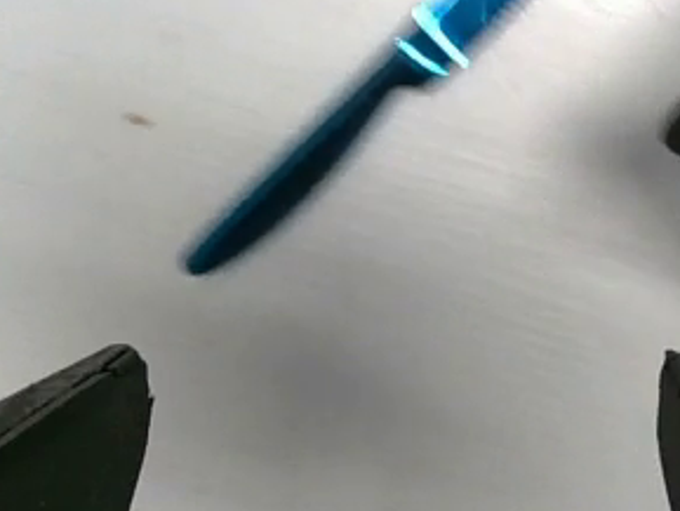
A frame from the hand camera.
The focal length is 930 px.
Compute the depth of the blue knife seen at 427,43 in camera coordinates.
about 11.8 inches
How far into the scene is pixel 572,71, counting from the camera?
about 11.7 inches
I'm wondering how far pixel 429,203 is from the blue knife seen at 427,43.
about 2.1 inches
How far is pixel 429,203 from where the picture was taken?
about 12.3 inches
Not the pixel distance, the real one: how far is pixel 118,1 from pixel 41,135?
about 2.1 inches
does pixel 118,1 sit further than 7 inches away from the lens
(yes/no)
yes
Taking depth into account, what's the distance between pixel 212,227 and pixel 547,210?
about 4.5 inches
